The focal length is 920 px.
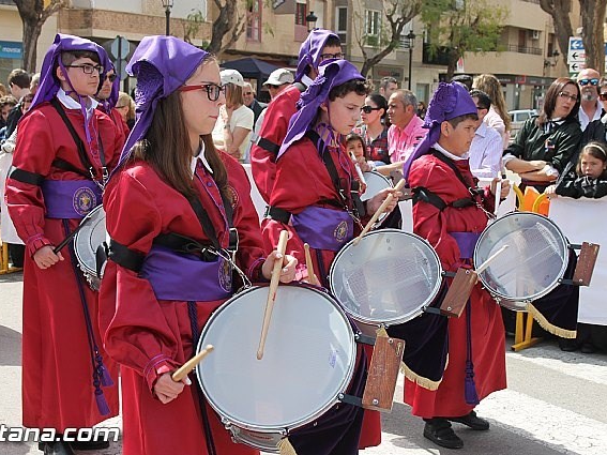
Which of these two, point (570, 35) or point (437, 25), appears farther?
point (437, 25)

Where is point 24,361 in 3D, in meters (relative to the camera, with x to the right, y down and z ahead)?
(-1.43, 0.68, 4.67)

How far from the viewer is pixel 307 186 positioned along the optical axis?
454cm

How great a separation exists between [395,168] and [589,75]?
1.98m

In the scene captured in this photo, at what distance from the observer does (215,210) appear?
321 cm

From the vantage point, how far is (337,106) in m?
4.54

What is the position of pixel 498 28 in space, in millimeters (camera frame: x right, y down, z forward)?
(10568, -10800, 49675)

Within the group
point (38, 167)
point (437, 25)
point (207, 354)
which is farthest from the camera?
point (437, 25)

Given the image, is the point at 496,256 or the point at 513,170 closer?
the point at 496,256

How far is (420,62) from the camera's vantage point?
2080 inches

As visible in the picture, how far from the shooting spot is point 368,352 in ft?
13.7

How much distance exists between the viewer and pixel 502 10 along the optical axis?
51.0 metres

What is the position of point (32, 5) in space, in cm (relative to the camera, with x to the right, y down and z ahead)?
(-672, -550, 2269)

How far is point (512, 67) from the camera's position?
5749cm

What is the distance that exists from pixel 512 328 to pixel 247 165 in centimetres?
283

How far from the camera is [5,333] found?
726 centimetres

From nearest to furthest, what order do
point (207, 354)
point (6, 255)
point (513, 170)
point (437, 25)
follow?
1. point (207, 354)
2. point (513, 170)
3. point (6, 255)
4. point (437, 25)

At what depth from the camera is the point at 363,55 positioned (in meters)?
46.5

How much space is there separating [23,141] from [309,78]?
1817mm

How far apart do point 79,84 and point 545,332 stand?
14.9 ft

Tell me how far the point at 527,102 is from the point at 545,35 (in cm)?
503

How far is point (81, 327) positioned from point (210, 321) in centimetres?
176
